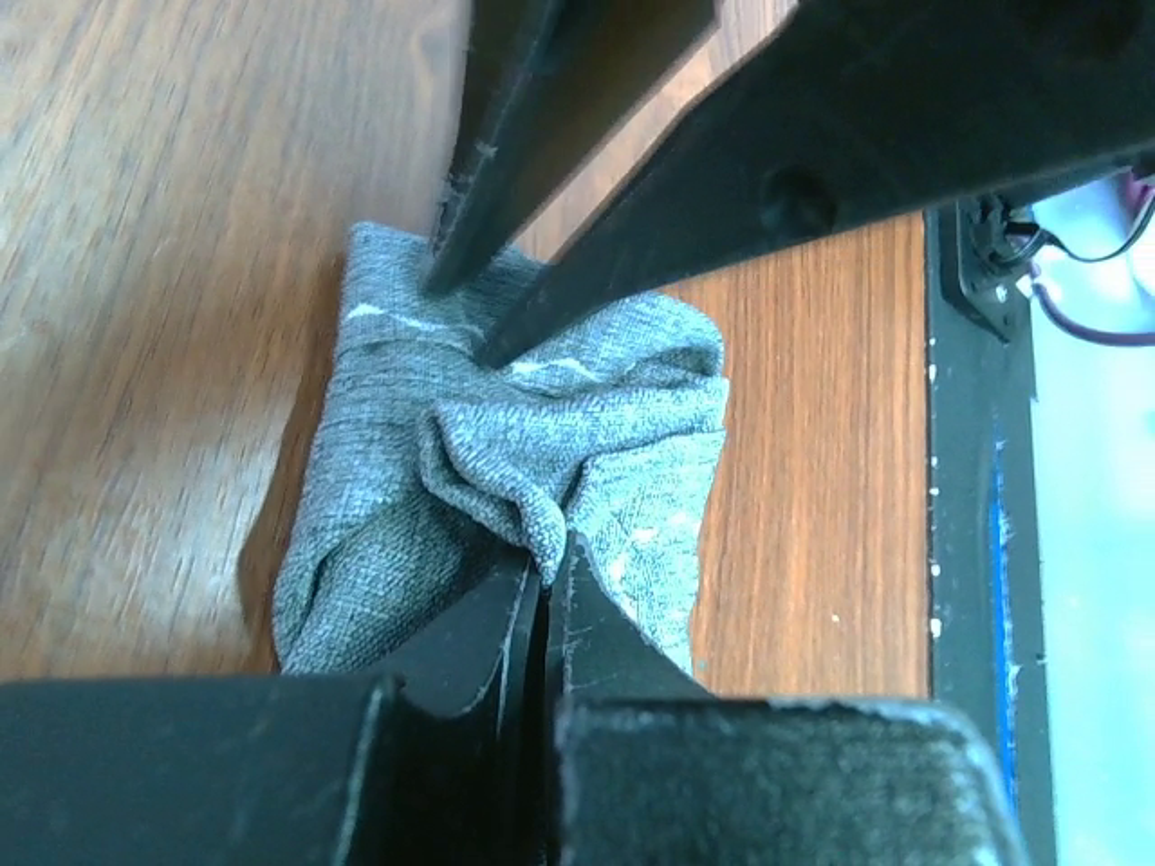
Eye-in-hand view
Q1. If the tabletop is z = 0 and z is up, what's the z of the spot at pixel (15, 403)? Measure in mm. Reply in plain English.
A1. It's 0 mm up.

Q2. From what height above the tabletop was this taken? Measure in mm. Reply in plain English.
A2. The camera is at 132 mm.

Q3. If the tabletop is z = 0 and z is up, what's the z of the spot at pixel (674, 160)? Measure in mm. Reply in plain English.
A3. It's 87 mm up.

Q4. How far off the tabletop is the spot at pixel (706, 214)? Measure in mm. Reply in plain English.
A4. Its height is 88 mm.

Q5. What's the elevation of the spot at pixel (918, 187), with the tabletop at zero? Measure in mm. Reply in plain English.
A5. It's 111 mm up.

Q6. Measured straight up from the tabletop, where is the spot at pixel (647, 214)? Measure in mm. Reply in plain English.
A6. It's 79 mm up.

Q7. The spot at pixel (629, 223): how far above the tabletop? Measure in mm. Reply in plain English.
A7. Its height is 76 mm.

